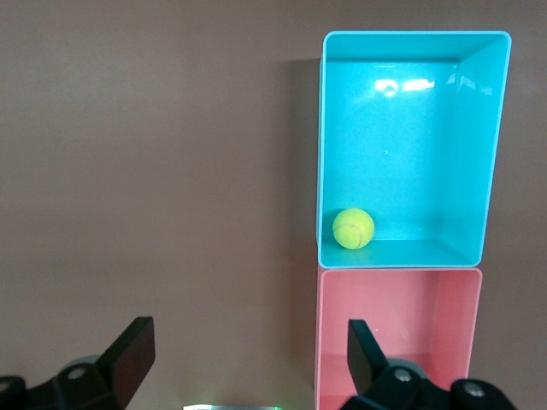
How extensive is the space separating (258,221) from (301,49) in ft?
0.924

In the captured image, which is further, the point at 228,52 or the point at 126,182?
the point at 126,182

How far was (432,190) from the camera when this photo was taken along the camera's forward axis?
1.825 feet

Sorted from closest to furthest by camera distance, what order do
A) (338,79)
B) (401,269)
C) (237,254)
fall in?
(401,269)
(338,79)
(237,254)

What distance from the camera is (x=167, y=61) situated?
1.675 feet

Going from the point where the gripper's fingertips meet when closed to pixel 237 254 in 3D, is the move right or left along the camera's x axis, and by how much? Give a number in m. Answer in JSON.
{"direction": "left", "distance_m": 0.056}

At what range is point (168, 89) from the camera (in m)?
0.519

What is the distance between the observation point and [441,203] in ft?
1.840

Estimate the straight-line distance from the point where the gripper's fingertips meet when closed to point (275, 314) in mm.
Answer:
456

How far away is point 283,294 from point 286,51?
0.404 metres

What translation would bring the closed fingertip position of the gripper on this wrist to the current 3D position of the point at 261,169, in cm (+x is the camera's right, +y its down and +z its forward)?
(-1.3, -12.0, 38.2)

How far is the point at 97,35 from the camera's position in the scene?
1.648 ft

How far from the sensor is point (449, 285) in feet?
1.834

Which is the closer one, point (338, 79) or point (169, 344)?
point (338, 79)

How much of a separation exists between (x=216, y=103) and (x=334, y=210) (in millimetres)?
261

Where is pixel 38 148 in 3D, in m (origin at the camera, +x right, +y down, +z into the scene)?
(-0.388, -0.095, 0.535)

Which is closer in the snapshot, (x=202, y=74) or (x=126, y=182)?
(x=202, y=74)

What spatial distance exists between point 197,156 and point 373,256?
0.322 m

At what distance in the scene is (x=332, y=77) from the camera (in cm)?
51.9

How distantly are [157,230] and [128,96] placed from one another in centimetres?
22.2

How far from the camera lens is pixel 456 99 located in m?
0.522

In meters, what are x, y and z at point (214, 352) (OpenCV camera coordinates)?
(-0.115, 0.272, 0.613)

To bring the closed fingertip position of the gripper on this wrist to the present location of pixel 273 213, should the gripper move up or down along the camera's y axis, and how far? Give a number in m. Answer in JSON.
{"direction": "up", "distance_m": 0.047}

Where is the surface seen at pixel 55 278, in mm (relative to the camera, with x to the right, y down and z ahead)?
(-391, 127, 581)

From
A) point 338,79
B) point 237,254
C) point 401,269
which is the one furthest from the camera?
point 237,254

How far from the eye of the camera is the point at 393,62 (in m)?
0.514

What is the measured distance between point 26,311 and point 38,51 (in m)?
0.447
